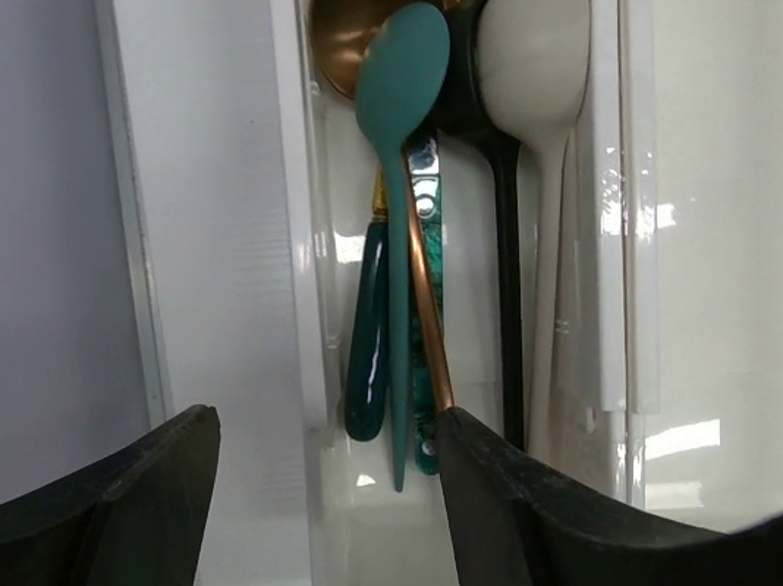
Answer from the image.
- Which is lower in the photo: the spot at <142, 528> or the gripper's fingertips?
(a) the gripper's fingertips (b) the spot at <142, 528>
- b
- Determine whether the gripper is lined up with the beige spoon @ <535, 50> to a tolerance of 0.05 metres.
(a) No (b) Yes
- a
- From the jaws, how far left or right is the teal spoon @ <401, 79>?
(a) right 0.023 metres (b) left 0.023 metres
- a
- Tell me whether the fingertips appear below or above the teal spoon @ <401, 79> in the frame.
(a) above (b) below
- b
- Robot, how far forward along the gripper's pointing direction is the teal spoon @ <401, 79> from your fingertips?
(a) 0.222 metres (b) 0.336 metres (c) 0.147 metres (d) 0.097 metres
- d
